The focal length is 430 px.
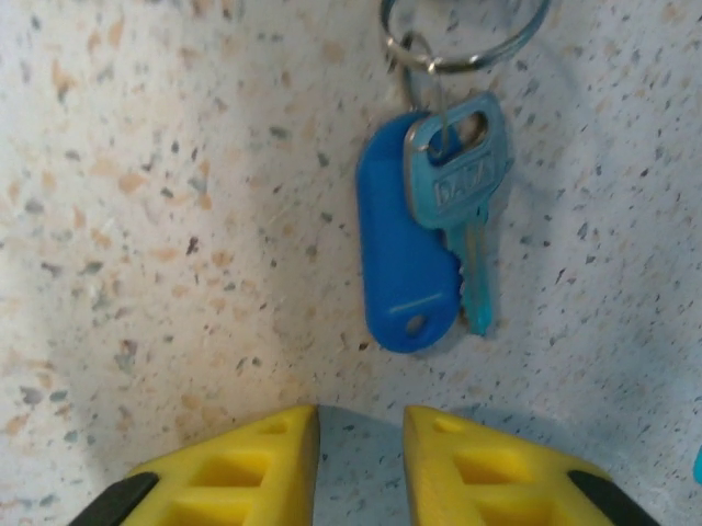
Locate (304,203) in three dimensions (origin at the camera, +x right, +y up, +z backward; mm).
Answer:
(-8, 11, -72)

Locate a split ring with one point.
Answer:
[466,45]

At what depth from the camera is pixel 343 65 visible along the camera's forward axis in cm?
6.6

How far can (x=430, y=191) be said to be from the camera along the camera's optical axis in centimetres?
7.5

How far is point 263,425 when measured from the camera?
0.261 ft

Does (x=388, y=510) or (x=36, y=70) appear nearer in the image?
(x=36, y=70)

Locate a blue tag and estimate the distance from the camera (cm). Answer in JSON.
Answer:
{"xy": [400, 264], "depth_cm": 8.1}

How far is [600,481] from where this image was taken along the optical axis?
0.198 feet

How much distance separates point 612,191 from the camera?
0.337ft

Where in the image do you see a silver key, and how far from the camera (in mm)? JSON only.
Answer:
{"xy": [466, 209], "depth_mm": 80}

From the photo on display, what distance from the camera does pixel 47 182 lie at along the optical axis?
0.184 feet

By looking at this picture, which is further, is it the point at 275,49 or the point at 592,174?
the point at 592,174

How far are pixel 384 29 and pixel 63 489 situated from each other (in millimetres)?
94

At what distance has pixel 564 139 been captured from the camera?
90 millimetres

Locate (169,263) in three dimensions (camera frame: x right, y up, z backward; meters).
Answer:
(-0.029, 0.001, -0.067)

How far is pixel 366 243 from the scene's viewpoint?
0.077 m

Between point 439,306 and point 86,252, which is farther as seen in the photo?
point 439,306

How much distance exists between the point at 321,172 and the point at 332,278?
0.066 feet

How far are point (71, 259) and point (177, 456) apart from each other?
35 millimetres

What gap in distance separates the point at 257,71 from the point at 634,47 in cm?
7.9
